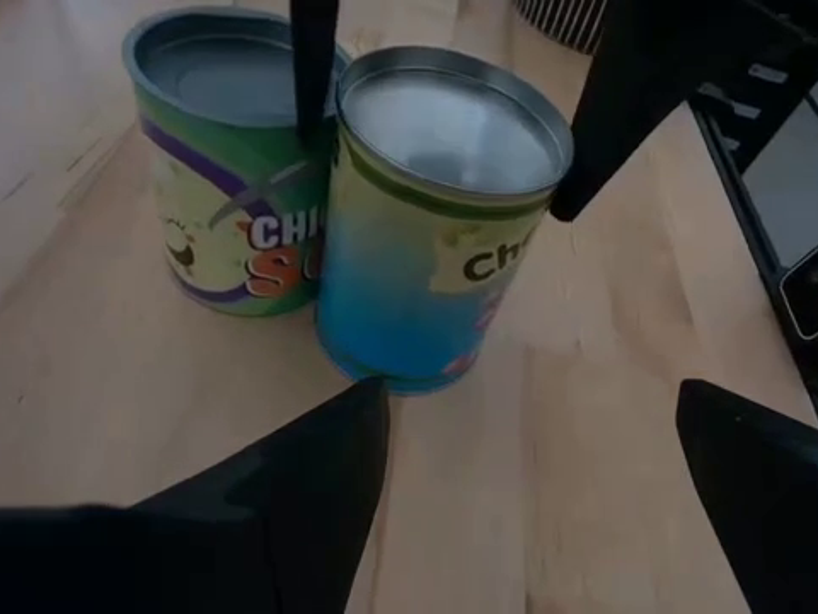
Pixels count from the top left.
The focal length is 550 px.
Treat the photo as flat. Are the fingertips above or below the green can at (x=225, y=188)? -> below
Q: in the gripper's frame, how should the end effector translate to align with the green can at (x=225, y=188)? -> 8.9 centimeters left, then 3.4 centimeters up
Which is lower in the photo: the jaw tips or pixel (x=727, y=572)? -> pixel (x=727, y=572)
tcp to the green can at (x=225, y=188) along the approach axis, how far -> 6.8 centimeters
